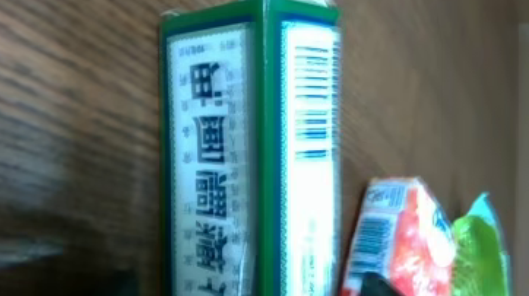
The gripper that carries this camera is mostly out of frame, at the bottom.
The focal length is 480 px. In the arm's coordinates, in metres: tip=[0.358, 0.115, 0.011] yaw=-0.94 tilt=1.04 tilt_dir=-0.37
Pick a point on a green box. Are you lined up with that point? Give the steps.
Green box: at (247, 50)
Spot straight below the gripper: (244, 293)
Offset right in the image ≈ -0.012 m
Offset up in the image ≈ 0.046 m
Image right, in the arm's axes = (cos(yaw), sin(yaw)) = (cos(-0.94), sin(-0.94)) = (0.590, -0.808)
Image up, in the arm's axes = (-sin(yaw), cos(yaw)) = (0.808, 0.590)
Move = offset right * image right + offset up * image up = -0.012 * (0.590, -0.808) + 0.046 * (0.808, 0.590) = (0.030, 0.037) m
New position = tip + move = (0.358, 0.115) + (0.030, 0.037) = (0.388, 0.152) m
Length of the move = sqrt(0.030^2 + 0.037^2) = 0.048 m
Lined up (within 0.02 m)? 0.048 >= 0.02, so no
